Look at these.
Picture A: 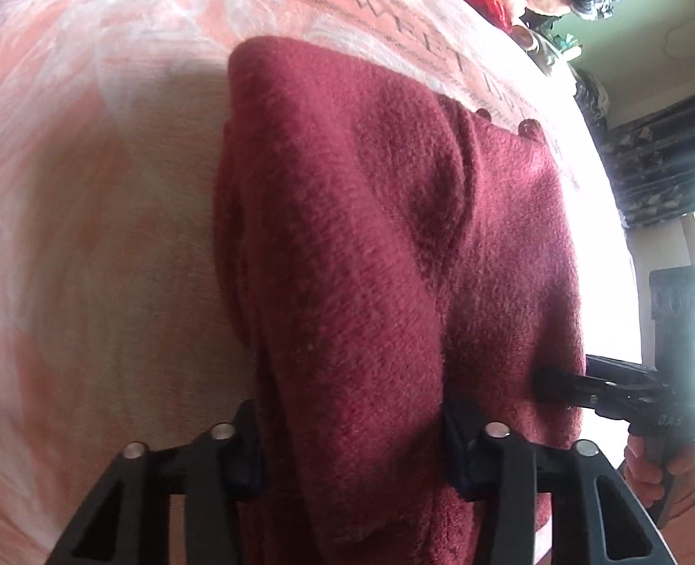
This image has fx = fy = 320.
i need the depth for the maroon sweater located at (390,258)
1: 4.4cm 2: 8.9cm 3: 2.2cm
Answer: 2
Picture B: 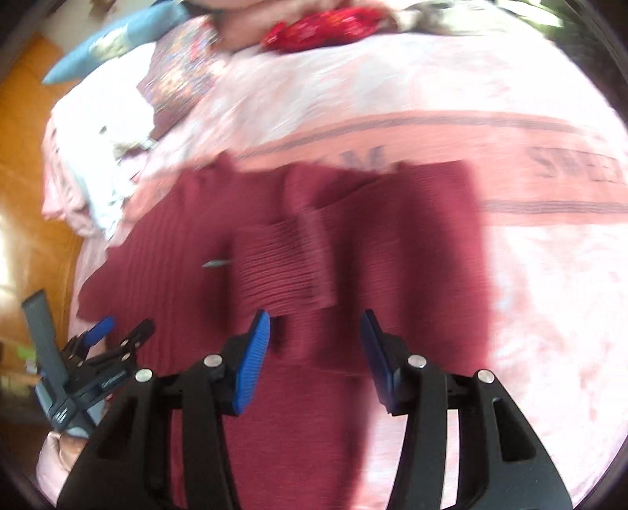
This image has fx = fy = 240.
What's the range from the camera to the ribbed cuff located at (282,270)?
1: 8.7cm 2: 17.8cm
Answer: 2
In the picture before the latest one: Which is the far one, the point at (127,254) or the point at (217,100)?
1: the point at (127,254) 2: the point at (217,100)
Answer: 2
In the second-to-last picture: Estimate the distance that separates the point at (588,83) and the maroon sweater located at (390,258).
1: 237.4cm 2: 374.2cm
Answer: 1
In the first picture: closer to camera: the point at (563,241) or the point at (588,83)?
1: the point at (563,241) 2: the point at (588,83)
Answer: 1
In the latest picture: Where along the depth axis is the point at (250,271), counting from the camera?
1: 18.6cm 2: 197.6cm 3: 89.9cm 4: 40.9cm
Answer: 1
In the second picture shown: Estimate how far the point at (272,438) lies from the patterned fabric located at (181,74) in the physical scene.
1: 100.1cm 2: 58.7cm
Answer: 2
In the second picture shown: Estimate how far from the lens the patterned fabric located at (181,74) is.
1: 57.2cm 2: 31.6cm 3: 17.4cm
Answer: 2
